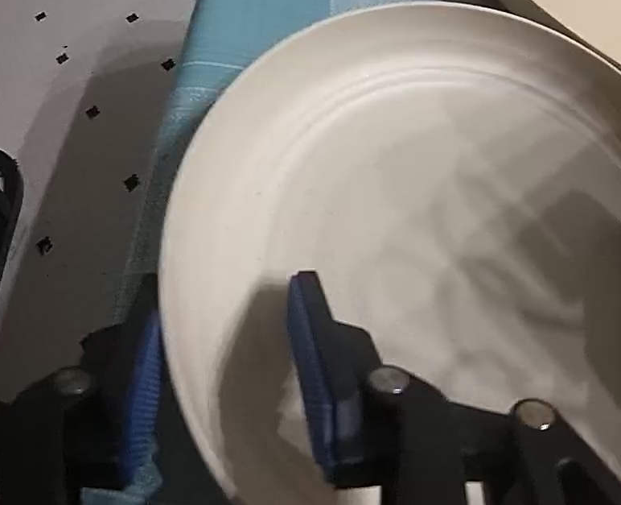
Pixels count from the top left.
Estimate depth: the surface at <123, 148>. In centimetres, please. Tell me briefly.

The surface at <123, 148> is at a depth of 66.5 cm.

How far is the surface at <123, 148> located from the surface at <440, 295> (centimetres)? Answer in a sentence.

From the surface at <123, 148> to the surface at <440, 295> it is 62.5 cm.

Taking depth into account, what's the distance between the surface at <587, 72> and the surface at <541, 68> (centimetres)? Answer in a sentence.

Measured point to point, the surface at <587, 72> and the surface at <541, 68> are 2.0 cm apart.

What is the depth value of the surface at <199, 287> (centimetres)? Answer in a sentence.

From the look of it, the surface at <199, 287> is 12.1 cm from the camera.

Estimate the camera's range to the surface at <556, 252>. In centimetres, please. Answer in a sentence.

Measured from the camera, the surface at <556, 252> is 15.6 cm away.

